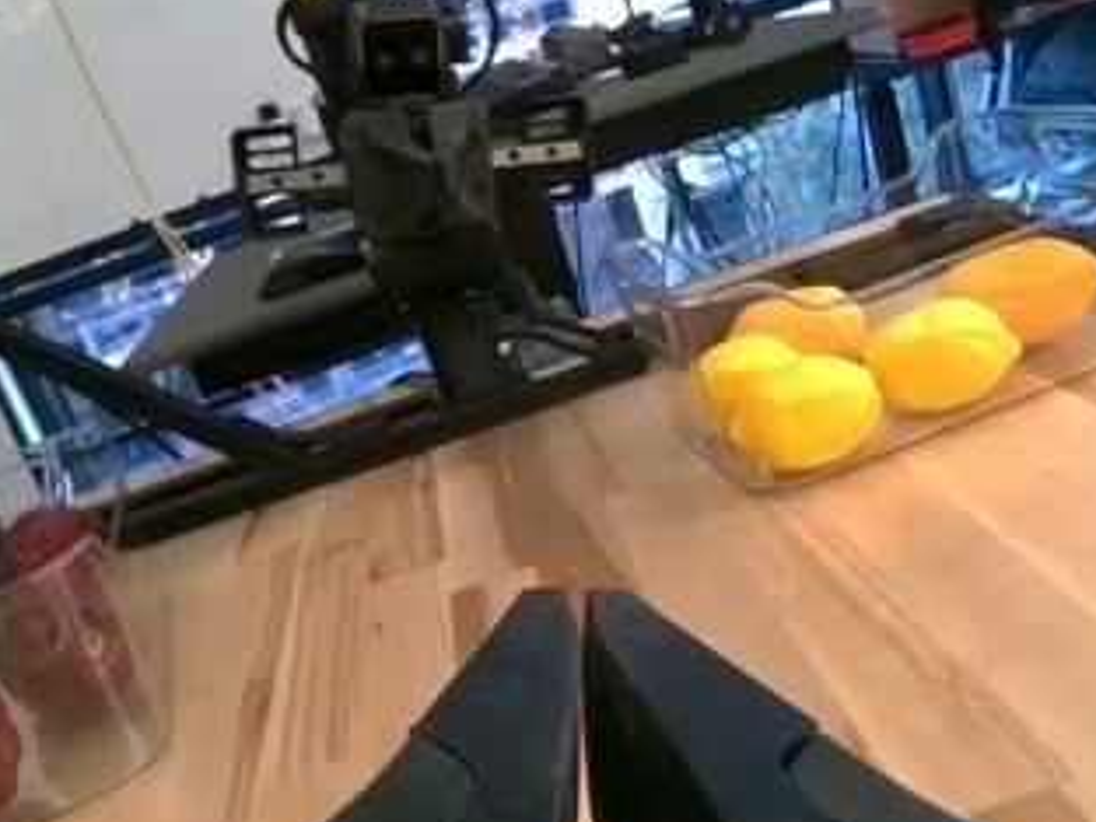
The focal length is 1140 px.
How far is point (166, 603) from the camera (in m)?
0.664
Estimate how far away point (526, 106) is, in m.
0.596
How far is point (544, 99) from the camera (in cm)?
59.5
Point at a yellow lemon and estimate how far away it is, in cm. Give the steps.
Pixel: (943, 351)
Edges: (879, 387), (1004, 325)
Apparent span = √((1004 − 879)² + (387 − 325)²) = 140 px
True span ≈ 6.4 cm
Depth = focal length × true span ÷ apparent span = 1140 × 6.4 ÷ 140 = 52.1 cm
